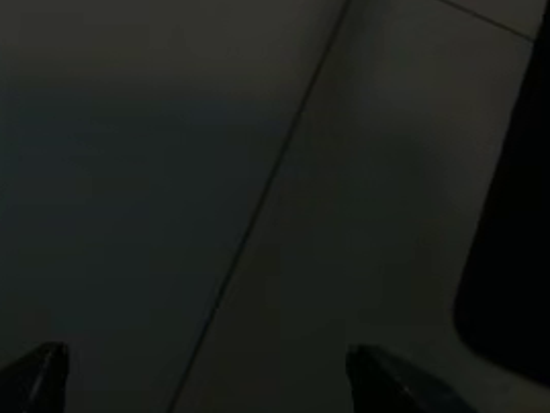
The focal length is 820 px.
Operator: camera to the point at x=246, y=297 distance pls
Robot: 783 millimetres
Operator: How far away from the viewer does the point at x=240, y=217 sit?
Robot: 816 millimetres
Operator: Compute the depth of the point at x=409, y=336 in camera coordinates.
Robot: 811 millimetres
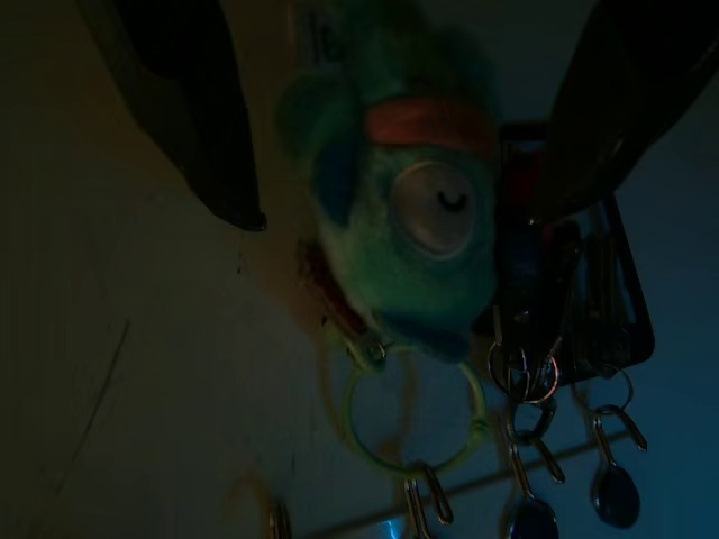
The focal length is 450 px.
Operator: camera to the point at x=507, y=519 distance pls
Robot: 133 millimetres
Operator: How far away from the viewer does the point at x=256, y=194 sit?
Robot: 96 millimetres
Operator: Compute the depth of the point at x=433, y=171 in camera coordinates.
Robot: 93 millimetres
